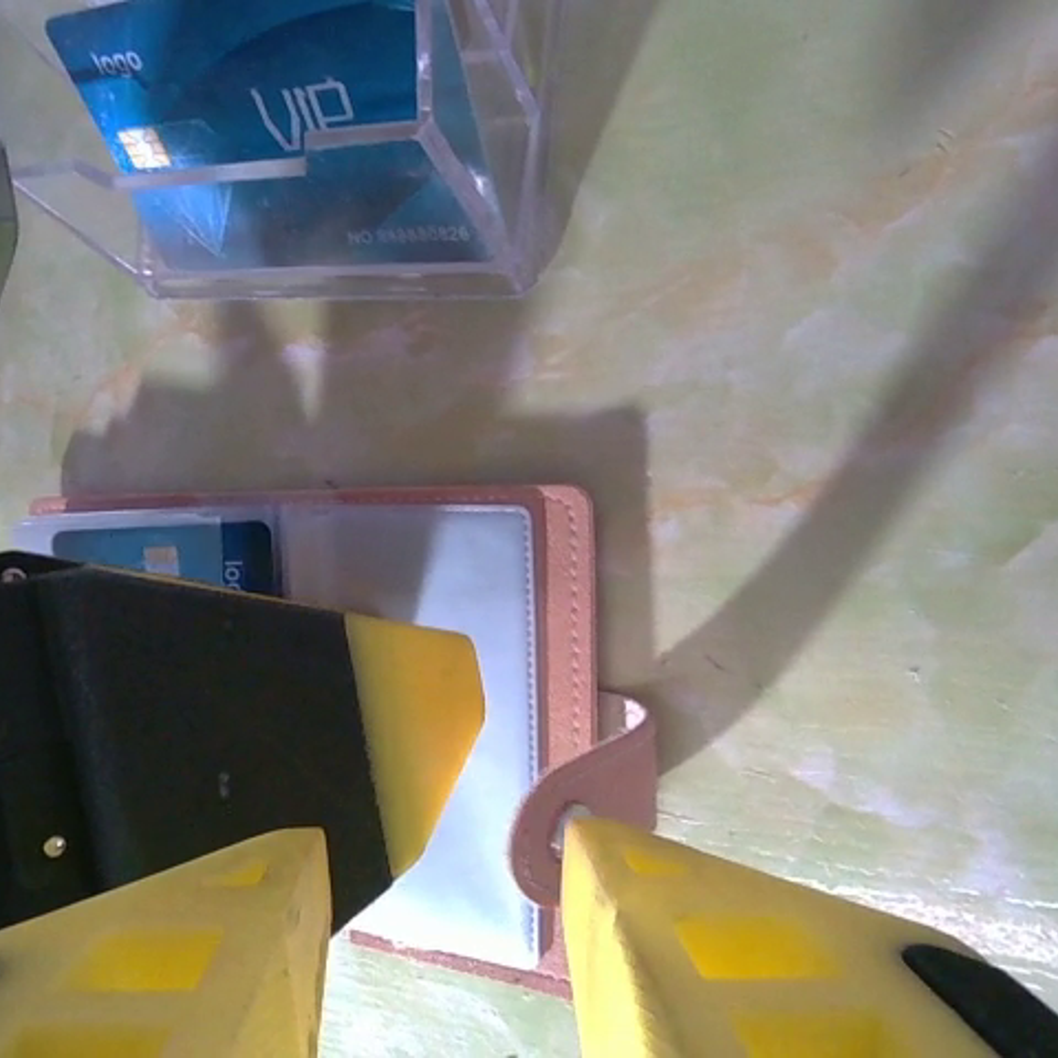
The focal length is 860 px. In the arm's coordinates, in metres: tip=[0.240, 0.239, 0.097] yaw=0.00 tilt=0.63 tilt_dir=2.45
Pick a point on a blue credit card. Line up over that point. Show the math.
Blue credit card: at (214, 552)
Going straight down, the gripper lands at: (655, 697)
Offset right in the image ≈ -0.096 m
Offset up in the image ≈ 0.028 m
Image right, in the arm's axes = (cos(yaw), sin(yaw)) = (cos(0.00), sin(0.00)) = (1.000, 0.000)
Image up, in the arm's axes = (-sin(yaw), cos(yaw)) = (0.000, 1.000)
Move = offset right · image right + offset up · image up = -0.096 · (1.000, 0.000) + 0.028 · (0.000, 1.000) = (-0.096, 0.028) m
New position = tip + move = (0.240, 0.239) + (-0.096, 0.028) = (0.144, 0.267) m
Length of the move = √((-0.096)² + 0.028²) = 0.100 m
Lined up before moving (within 0.02 m)? 0.100 ≥ 0.02, so no
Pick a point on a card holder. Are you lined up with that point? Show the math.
Card holder: at (483, 563)
Going straight down, the gripper lands at: (655, 697)
Offset right in the image ≈ -0.029 m
Offset up in the image ≈ 0.027 m
Image right, in the arm's axes = (cos(yaw), sin(yaw)) = (cos(0.00), sin(0.00)) = (1.000, 0.000)
Image up, in the arm's axes = (-sin(yaw), cos(yaw)) = (0.000, 1.000)
Move = offset right · image right + offset up · image up = -0.029 · (1.000, 0.000) + 0.027 · (0.000, 1.000) = (-0.029, 0.027) m
New position = tip + move = (0.240, 0.239) + (-0.029, 0.027) = (0.211, 0.266) m
Length of the move = √((-0.029)² + 0.027²) = 0.040 m
Lined up (within 0.02 m)? 0.040 ≥ 0.02, so no
